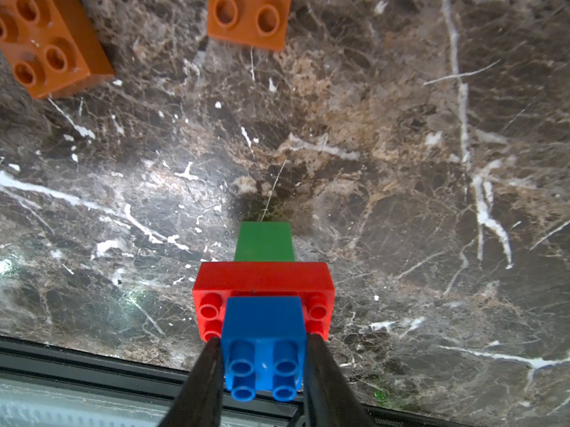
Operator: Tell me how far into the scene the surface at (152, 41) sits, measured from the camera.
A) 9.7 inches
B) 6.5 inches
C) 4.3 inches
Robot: C
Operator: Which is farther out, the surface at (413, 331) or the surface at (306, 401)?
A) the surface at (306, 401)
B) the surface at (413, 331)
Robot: B
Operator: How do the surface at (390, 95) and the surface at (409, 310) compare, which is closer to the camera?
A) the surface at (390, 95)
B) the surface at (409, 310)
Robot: A
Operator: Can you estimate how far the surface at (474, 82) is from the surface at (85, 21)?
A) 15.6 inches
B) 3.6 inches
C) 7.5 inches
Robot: C
